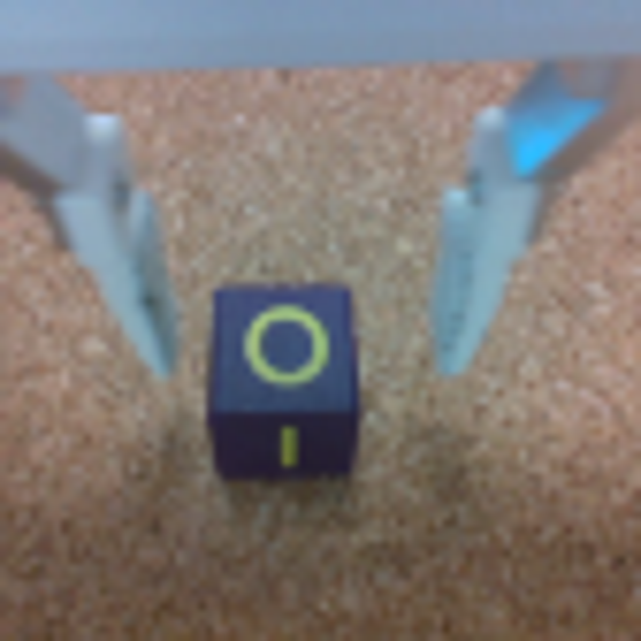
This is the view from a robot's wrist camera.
- the surface at [19, 263] camera depth (cm): 24.3
- camera depth of the surface at [125, 492] (cm): 20.4
- the surface at [194, 545] distance from lens (cm): 19.8
- lens-to-surface at [354, 179] distance (cm): 27.1
- proximity winner the surface at [255, 431] vs the surface at [324, 248]: surface at [255, 431]
- measured distance the surface at [19, 263] to the surface at [324, 248] (cm): 9.2
